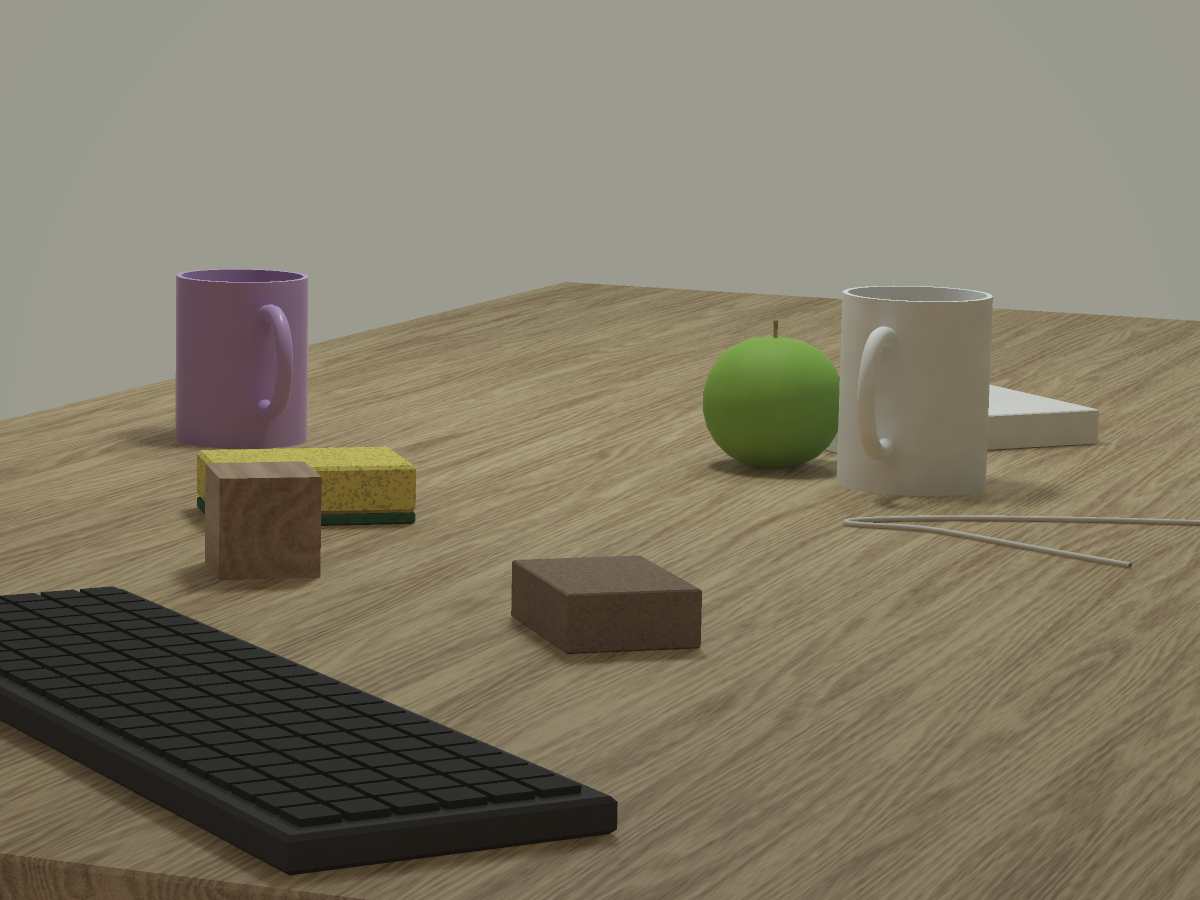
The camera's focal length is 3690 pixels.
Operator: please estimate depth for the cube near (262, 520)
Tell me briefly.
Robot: 5.8 ft.
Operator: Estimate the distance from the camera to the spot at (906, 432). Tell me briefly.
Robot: Its depth is about 6.8 ft.
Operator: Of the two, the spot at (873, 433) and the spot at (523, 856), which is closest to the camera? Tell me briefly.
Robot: Closer: the spot at (523, 856)
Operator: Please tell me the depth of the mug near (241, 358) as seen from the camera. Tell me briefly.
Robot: The mug near (241, 358) sits about 7.2 ft away.
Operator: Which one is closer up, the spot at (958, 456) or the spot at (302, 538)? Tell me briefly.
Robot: Looks like the spot at (302, 538).
